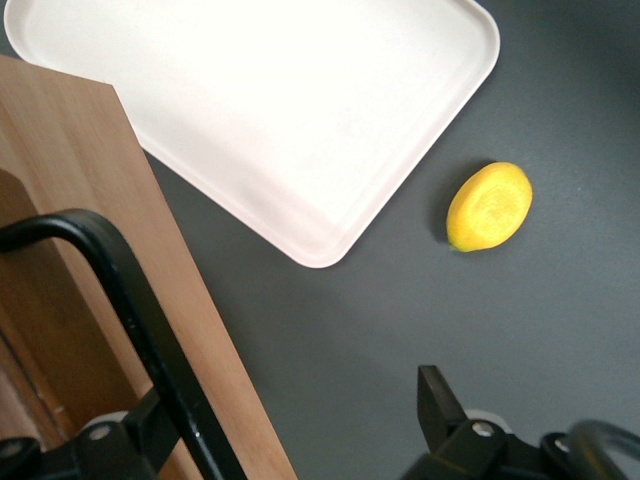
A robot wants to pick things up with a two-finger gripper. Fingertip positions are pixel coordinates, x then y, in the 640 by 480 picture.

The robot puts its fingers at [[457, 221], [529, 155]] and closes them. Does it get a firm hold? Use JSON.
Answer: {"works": false, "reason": "finger_hits_object"}

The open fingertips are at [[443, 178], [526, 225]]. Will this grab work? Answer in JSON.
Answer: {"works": true}

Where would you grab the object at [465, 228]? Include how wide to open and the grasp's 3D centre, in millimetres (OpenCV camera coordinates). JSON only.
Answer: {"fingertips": [[437, 197], [528, 215]], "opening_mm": 83, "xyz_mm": [143, -31, 348]}

